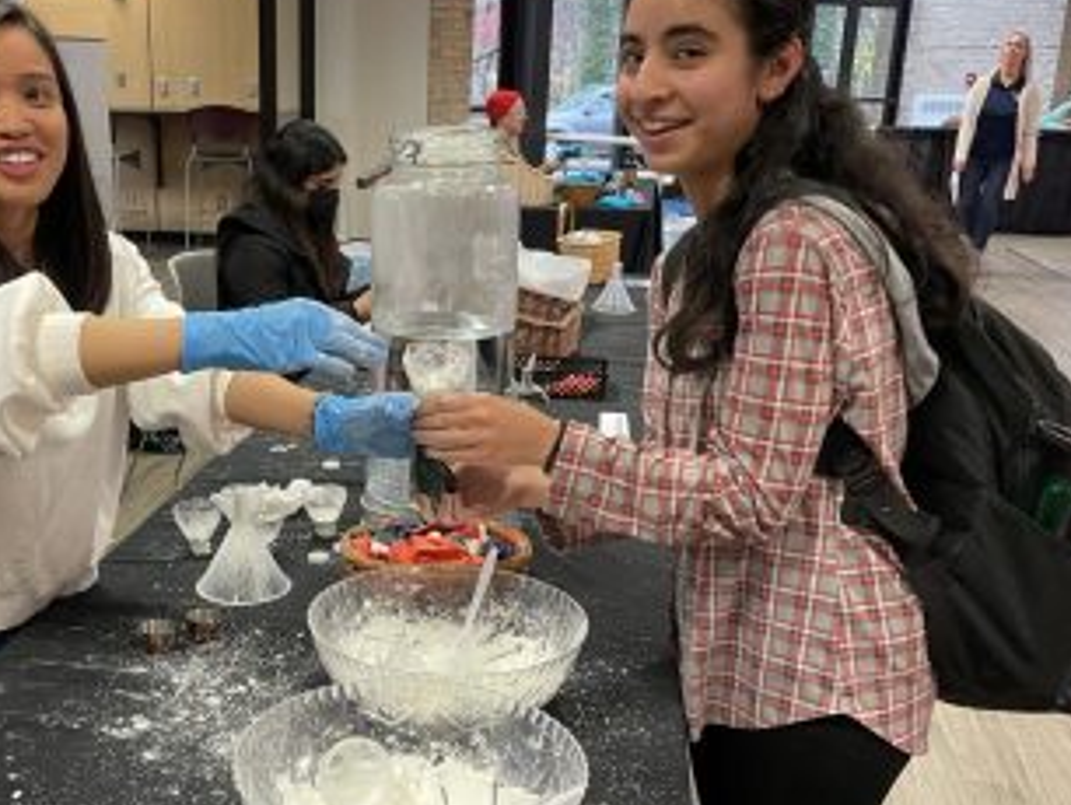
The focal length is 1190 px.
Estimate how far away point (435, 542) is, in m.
1.578
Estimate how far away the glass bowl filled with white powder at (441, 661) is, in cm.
132.3
